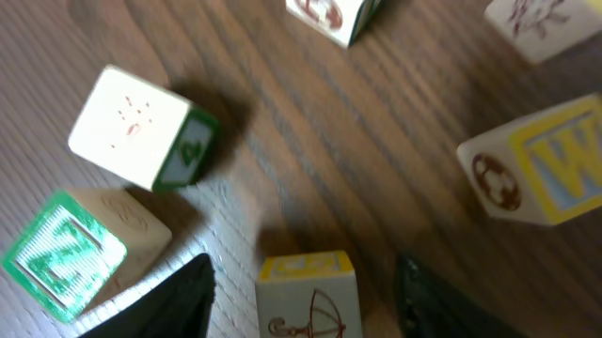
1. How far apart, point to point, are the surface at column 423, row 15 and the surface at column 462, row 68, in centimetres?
2.6cm.
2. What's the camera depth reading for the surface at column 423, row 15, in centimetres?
12.1cm.
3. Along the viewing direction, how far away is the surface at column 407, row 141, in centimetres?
11.8cm.
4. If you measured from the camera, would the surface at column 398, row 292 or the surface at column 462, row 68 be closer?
The surface at column 398, row 292.
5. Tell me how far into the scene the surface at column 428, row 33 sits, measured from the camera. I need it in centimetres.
12.0cm.
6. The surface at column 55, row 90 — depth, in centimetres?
12.5cm.
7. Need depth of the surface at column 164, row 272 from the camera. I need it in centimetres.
11.9cm.
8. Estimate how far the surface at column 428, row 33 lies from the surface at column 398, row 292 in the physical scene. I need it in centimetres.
9.8cm.
